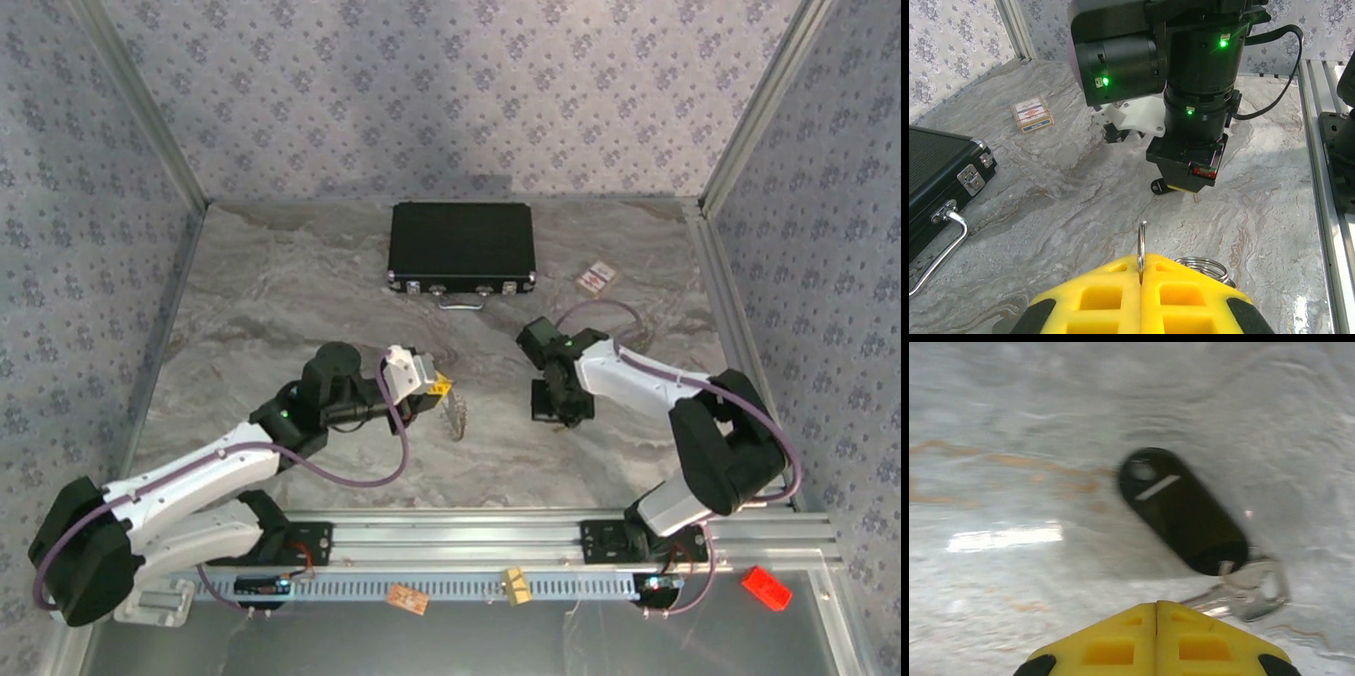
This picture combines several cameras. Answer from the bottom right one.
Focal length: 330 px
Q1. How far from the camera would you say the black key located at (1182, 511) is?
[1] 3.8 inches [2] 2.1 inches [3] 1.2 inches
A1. 1

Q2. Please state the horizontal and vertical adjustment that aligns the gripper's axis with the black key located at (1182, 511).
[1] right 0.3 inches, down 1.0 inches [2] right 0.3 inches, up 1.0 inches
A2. 2

